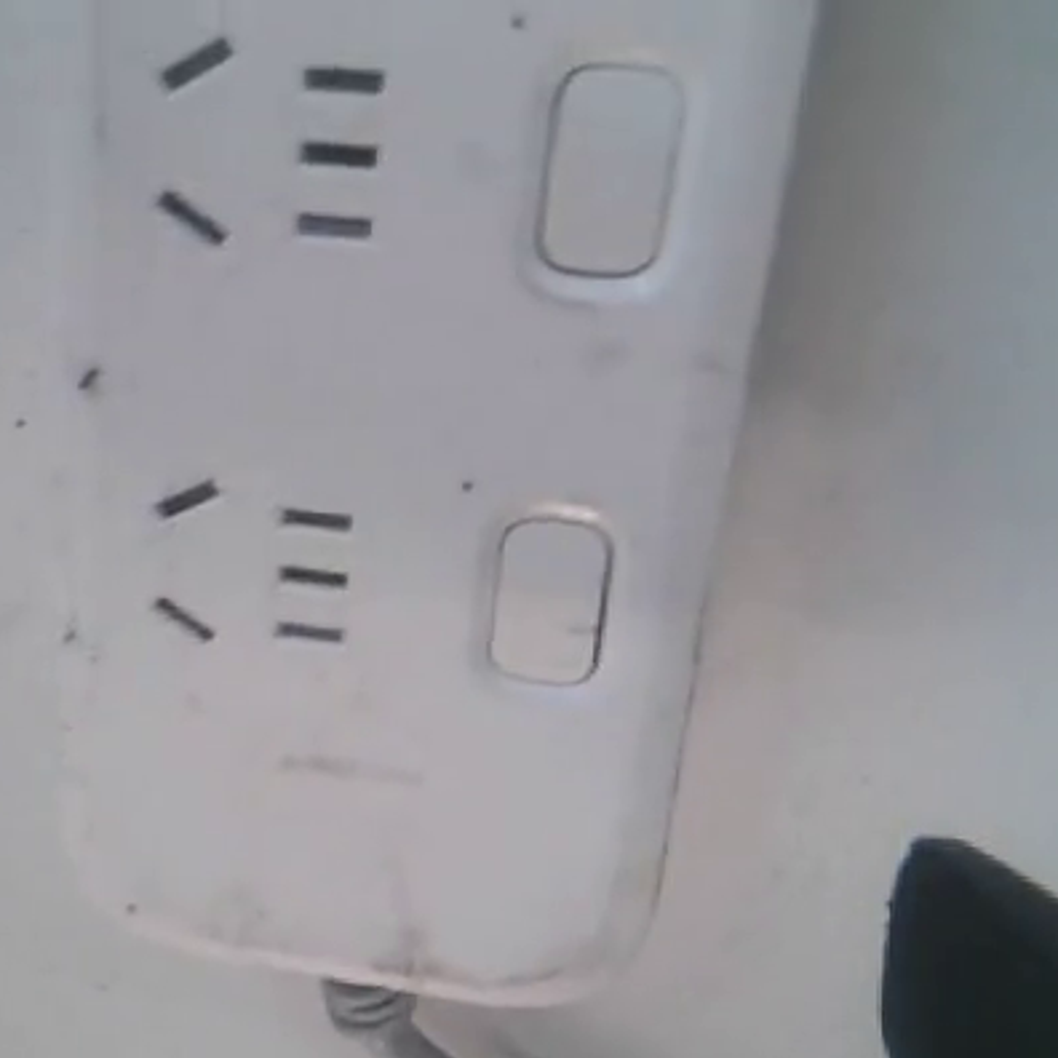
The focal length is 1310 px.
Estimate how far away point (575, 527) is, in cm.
13.1
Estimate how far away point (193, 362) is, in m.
0.133
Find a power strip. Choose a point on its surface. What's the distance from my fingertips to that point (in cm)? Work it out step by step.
Where the fingertips would meet: at (389, 933), depth ~ 12.0 cm
Power strip: at (434, 255), depth ~ 12.5 cm
Ahead = object depth - fingertip depth = 12.5 - 12.0 = 0.5 cm
Right of the fingertips ~ 0.4 cm
Down from the fingertips ~ -6.3 cm
Straight-line distance = sqrt(ahead**2 + right**2 + down**2) = sqrt(0.5**2 + 0.4**2 + (-6.3)**2) = 6.3 cm
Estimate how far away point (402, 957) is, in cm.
15.1
